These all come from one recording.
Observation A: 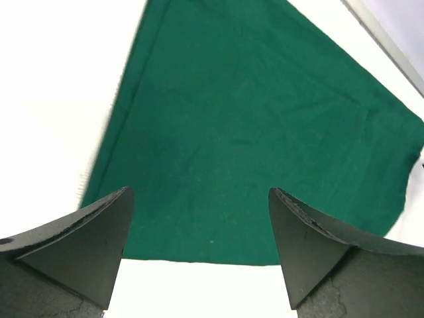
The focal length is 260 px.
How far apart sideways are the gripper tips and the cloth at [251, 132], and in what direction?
5.3 centimetres right
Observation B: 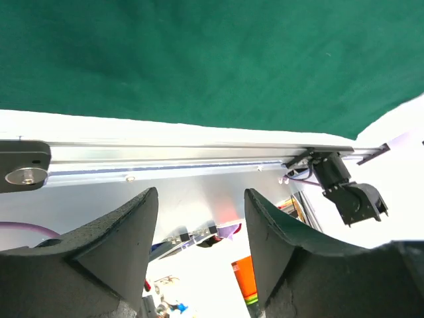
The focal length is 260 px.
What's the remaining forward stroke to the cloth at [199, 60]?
8.1 centimetres
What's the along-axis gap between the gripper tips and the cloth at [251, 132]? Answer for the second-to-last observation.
14.6 centimetres
